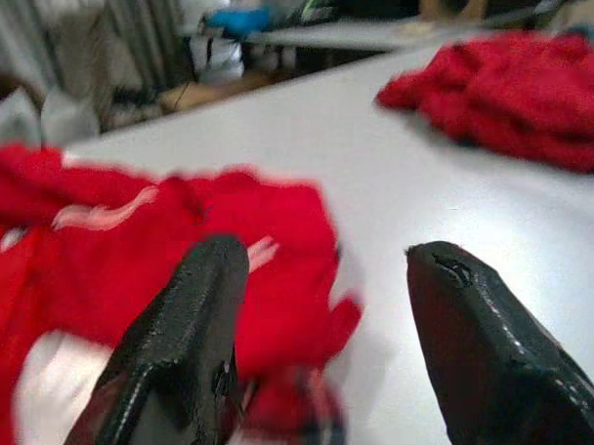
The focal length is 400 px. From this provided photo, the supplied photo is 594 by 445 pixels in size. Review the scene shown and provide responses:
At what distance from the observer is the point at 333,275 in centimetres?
24.0

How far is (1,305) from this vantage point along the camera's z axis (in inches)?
8.85

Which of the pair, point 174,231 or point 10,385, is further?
point 174,231

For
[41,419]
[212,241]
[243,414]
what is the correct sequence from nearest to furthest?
[212,241] < [243,414] < [41,419]

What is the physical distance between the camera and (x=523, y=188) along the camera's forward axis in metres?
0.34

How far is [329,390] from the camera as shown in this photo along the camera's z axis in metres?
0.17

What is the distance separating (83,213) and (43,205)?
0.07 meters

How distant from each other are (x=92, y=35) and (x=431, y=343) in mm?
1314

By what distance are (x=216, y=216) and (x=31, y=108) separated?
1.13 metres

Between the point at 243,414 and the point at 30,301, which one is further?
the point at 30,301

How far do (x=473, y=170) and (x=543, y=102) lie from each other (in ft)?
0.28

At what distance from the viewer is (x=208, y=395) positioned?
0.07 m

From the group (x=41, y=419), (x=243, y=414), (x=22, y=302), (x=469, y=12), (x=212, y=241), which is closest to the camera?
(x=212, y=241)

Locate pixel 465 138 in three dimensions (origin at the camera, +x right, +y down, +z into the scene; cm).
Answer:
(17.6, -8.8, 41.9)

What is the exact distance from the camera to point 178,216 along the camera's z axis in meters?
0.29

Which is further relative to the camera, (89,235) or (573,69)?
(573,69)

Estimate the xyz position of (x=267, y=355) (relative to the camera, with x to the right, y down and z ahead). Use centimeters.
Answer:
(-1.2, 5.3, 15.8)

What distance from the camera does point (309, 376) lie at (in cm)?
17.2

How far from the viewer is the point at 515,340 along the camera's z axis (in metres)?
0.06

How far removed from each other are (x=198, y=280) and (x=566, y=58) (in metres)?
0.55

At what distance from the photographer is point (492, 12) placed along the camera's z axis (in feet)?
3.50

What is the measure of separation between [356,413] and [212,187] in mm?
190

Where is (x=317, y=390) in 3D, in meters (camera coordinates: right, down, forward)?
(0.008, 0.071, 0.166)
